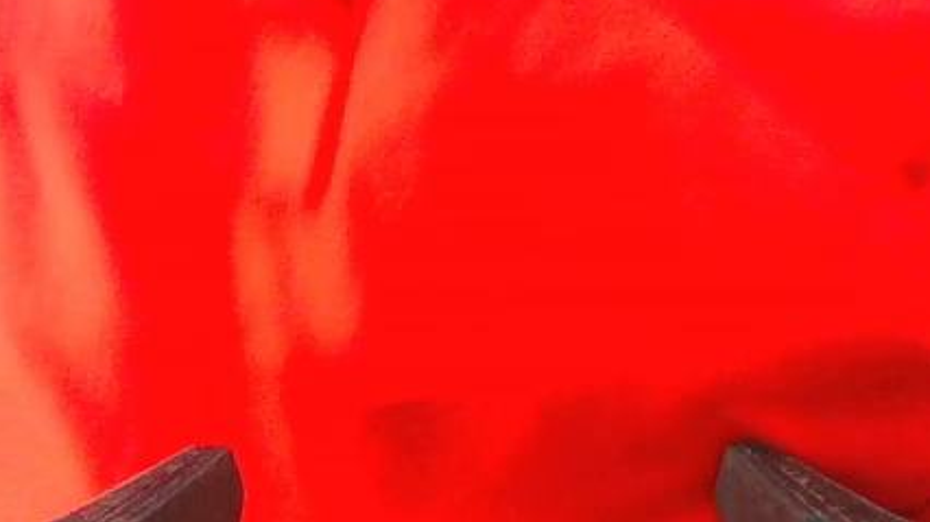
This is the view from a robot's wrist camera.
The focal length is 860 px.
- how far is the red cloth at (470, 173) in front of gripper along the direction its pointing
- 36 millimeters
